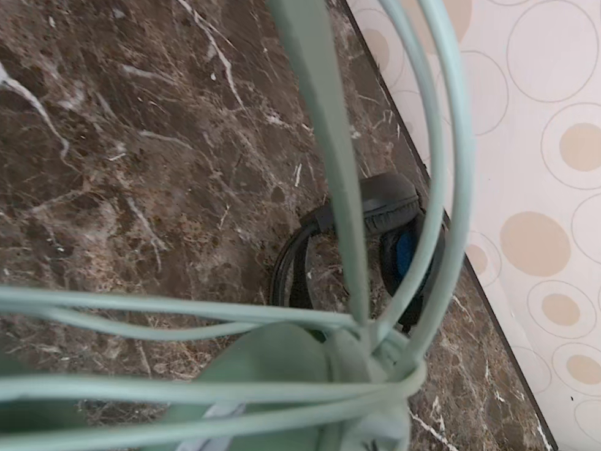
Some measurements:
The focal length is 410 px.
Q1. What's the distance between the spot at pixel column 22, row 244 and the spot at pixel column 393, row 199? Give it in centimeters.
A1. 28.9 cm

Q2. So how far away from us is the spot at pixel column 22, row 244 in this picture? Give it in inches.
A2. 13.5 in

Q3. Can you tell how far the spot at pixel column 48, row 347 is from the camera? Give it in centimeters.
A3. 33.9 cm

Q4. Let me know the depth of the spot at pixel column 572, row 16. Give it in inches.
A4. 15.4 in

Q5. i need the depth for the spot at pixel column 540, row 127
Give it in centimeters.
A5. 46.7 cm

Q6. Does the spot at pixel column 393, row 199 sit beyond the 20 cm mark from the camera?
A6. yes

